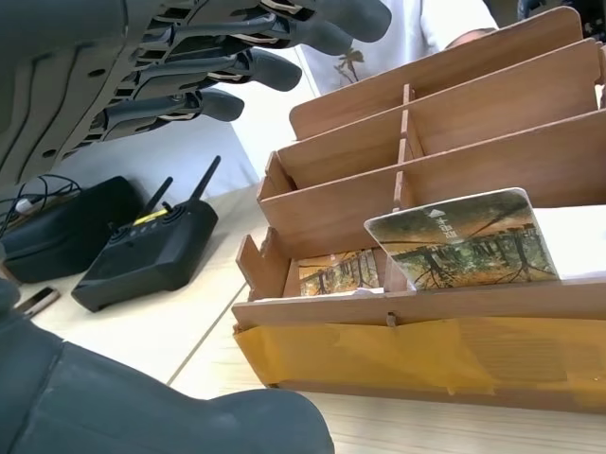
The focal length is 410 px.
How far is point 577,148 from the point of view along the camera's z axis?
0.205 m

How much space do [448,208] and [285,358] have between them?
14.3 cm

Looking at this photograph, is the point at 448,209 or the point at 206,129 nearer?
the point at 448,209

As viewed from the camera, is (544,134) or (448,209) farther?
(544,134)

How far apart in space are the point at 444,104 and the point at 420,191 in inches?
2.30

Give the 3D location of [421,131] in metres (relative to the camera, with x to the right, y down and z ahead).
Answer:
(0.075, -0.060, 0.262)

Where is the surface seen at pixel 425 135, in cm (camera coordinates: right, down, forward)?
(7.7, -5.8, 26.3)

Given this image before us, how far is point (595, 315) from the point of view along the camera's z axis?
160mm

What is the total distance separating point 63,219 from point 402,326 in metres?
0.693

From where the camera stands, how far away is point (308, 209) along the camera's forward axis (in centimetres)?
26.5

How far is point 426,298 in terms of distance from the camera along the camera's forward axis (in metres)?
0.182

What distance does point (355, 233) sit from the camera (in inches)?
10.45

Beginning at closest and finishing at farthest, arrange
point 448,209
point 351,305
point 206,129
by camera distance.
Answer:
point 448,209, point 351,305, point 206,129

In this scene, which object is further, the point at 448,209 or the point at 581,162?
the point at 581,162

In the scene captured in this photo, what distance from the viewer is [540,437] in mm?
180

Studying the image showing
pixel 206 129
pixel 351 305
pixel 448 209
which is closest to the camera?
pixel 448 209

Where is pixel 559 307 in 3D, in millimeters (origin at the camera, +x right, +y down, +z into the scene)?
(100, 32, 164)

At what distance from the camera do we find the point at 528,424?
0.612ft

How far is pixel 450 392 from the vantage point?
207 millimetres

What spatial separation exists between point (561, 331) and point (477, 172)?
91 millimetres

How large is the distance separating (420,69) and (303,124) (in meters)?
0.092

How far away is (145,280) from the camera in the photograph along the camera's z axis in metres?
0.462

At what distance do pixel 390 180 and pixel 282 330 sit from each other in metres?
0.105
